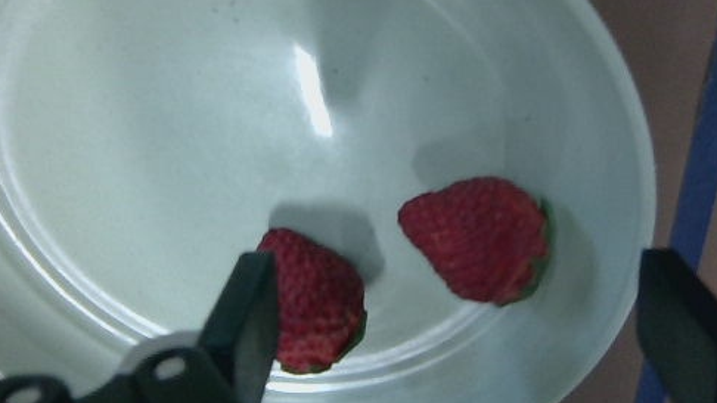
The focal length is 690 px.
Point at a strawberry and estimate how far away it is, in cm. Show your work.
Location: (478, 231)
Endpoints: (447, 188), (531, 290)
Apparent size = √((531 − 447)² + (290 − 188)²) = 132 px
Physical size ≈ 3.3 cm
Depth = focal length × physical size / apparent size = 690 × 3.3 / 132 = 17.2 cm
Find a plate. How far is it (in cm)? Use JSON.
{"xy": [220, 21], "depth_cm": 15.7}
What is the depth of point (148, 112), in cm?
17.2
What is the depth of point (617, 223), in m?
0.163
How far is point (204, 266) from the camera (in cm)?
19.7
